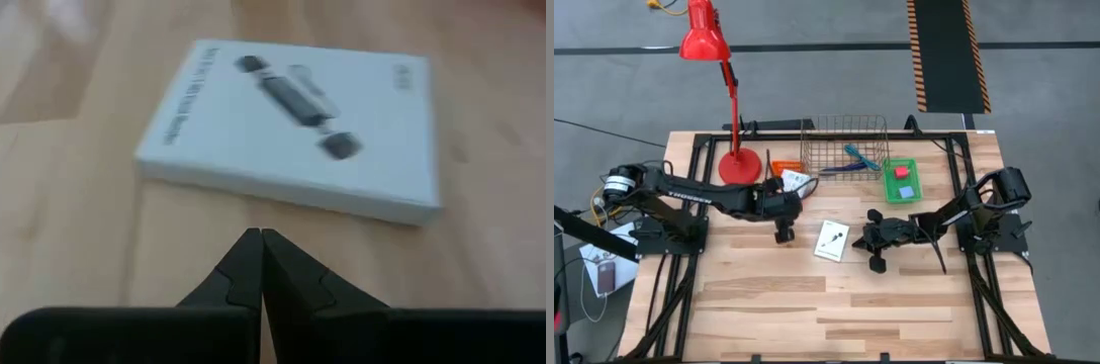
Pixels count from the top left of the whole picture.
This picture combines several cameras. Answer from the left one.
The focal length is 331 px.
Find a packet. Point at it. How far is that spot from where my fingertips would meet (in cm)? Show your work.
Where the fingertips would meet: pixel (262, 240), depth: about 10.9 cm
Packet: pixel (294, 126), depth: about 13.3 cm
Forward = object depth - fingertip depth = 13.3 - 10.9 = 2.4 cm
Right of the fingertips: about 1.5 cm
Down from the fingertips: about -4.2 cm
Straight-line distance = sqrt(forward^2 + right^2 + down^2) = sqrt(2.4^2 + 1.5^2 + (-4.2)^2) = 5.1 cm
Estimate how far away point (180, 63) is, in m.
0.195
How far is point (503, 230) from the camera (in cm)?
12.1
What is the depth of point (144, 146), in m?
0.135
